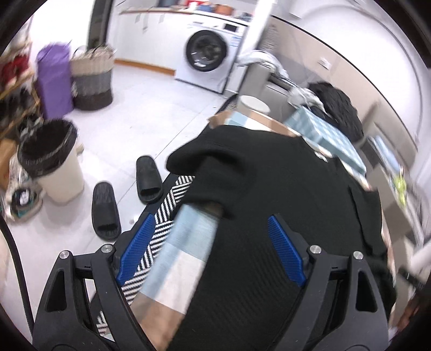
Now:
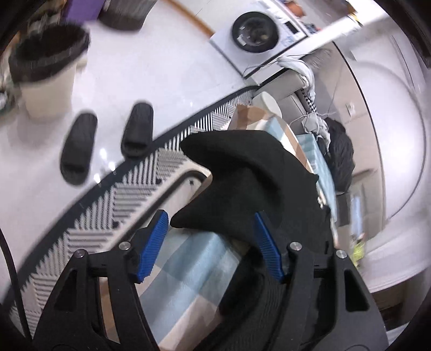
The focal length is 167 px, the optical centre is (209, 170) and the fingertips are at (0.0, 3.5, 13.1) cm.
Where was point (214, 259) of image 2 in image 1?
[188, 224]
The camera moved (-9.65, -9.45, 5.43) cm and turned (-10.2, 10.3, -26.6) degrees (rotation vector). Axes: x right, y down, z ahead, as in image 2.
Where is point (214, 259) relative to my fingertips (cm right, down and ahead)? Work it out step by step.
In image 1: (188, 224)
Lens distortion: too large to triangulate
Depth by eye ≈ 17.4 cm
Right of the camera ≈ 0.5 cm
Down from the camera ≈ 10.4 cm
From the fingertips = (right, down, depth) - fingertips = (0.5, 10.4, 17.4) - (0.0, 3.5, 13.1) = (0.5, 6.9, 4.3) cm
Would the fingertips close on that exact spot? no
